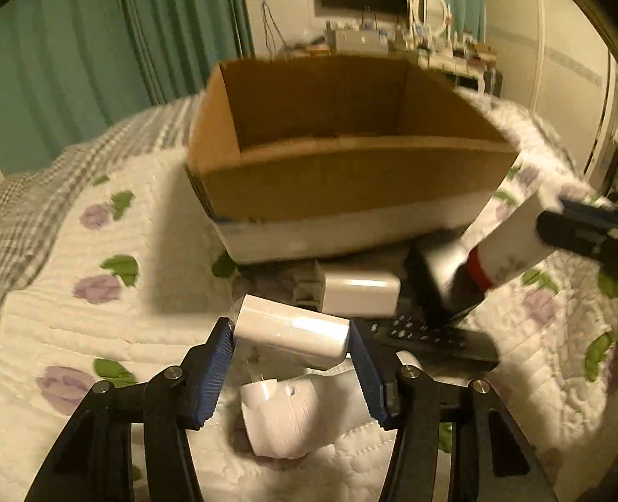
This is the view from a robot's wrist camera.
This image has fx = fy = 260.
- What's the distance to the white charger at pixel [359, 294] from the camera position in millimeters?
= 153
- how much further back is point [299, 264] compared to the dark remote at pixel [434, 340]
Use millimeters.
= 56
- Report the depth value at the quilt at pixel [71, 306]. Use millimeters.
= 131
